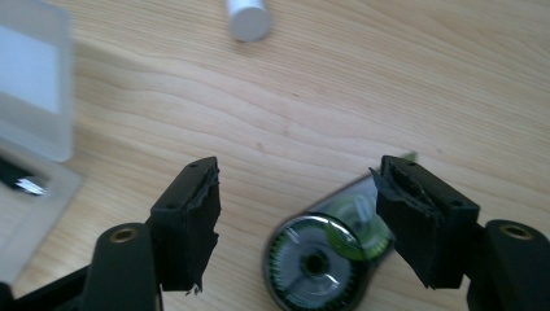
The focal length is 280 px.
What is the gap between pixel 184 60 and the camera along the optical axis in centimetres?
18.6

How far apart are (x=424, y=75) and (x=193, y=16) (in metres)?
0.163

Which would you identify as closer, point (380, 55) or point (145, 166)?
point (145, 166)

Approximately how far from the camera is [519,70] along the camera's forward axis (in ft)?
0.607

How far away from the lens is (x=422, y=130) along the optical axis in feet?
0.556

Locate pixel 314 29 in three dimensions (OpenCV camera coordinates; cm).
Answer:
(2.8, -8.8, 19.6)

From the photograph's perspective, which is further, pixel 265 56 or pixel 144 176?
pixel 265 56

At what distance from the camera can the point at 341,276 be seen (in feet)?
0.414

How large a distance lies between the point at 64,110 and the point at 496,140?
9.25 inches

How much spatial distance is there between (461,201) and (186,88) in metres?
0.159

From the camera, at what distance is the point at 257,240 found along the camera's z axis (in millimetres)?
147

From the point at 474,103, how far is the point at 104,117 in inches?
9.04

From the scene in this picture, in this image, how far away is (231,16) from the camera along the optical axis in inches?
6.76

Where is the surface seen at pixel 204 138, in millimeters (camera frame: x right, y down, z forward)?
(-41, -10, 167)

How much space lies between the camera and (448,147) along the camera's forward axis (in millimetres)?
166

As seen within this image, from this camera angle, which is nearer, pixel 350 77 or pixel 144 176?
pixel 144 176

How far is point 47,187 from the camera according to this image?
155 millimetres

